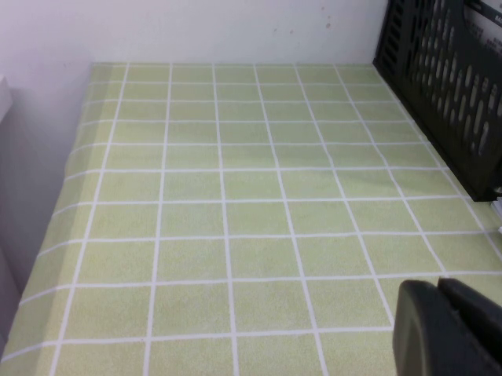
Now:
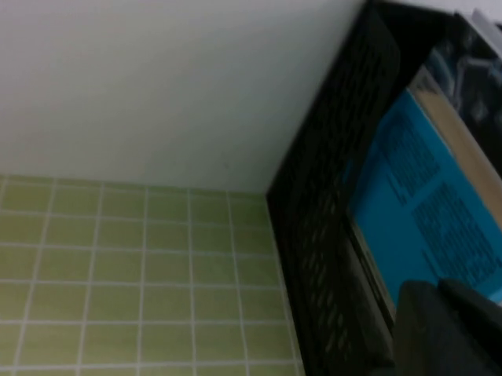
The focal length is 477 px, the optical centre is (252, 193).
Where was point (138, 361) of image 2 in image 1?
[277, 167]
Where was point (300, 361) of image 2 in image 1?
[445, 167]
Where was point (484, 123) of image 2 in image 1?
out of view
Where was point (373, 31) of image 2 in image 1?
out of view
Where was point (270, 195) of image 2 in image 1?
[379, 53]
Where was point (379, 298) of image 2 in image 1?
out of view
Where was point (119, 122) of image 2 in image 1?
out of view
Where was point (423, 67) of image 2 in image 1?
out of view
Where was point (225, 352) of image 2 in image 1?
[363, 161]
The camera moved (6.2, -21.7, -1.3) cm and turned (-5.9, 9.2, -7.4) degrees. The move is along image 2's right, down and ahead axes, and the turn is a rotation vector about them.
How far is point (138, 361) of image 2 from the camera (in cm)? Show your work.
Match in image 1: (277, 167)
Lens distortion: small
Corrected for the turn = (277, 167) rotated by (5.9, -9.2, 7.4) degrees = (207, 116)
Parallax in y = 116 − 361 = -245 px
Pixels from centre = 116 − 193 = -77 px
Depth = (focal length × move down − pixels from centre × move ahead) ÷ parallax = (477 × (-21.7) − (-77) × (-1.3)) ÷ (-245) = (-10350.9 − 100.1) ÷ (-245) = -10451 ÷ (-245) = 42.7 cm
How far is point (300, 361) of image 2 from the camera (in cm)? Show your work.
Match in image 1: (445, 167)
Lens distortion: small
Corrected for the turn = (445, 167) rotated by (5.9, -9.2, 7.4) degrees = (367, 139)
Parallax in y = 139 − 361 = -222 px
Pixels from centre = 139 − 193 = -54 px
Depth = (focal length × move down − pixels from centre × move ahead) ÷ parallax = (477 × (-21.7) − (-54) × (-1.3)) ÷ (-222) = (-10350.9 − 70.2) ÷ (-222) = -10421.1 ÷ (-222) = 46.9 cm
